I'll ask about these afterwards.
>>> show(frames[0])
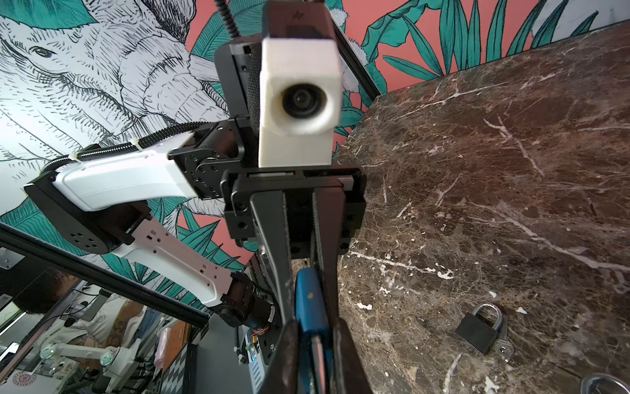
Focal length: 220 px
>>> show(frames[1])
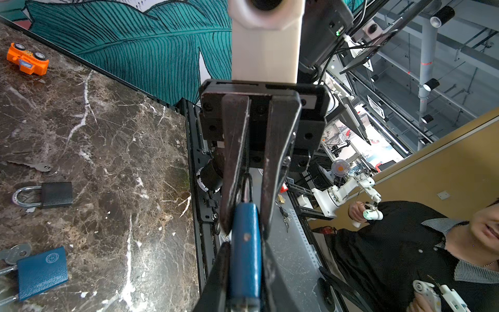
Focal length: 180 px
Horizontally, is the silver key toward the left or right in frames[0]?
Right

